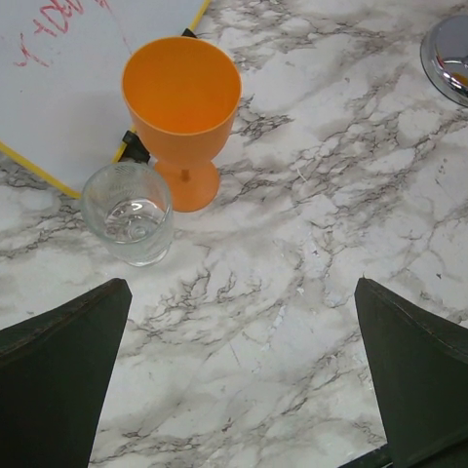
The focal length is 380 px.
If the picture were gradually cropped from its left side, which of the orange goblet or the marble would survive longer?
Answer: the marble
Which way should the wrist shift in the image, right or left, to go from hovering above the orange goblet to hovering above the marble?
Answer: right
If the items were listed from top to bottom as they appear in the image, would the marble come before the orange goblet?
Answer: no
